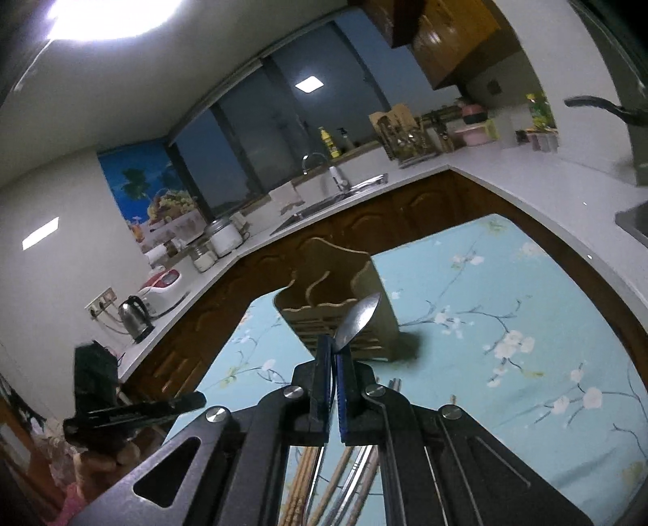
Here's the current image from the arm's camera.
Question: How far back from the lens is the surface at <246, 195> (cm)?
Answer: 217.0 cm.

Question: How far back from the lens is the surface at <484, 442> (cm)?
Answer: 5.0 cm.

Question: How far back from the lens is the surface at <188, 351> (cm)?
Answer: 109.3 cm.

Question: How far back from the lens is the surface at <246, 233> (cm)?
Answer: 212.6 cm.

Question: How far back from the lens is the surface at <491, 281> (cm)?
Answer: 35.2 cm.

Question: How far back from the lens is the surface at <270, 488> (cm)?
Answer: 4.1 cm.

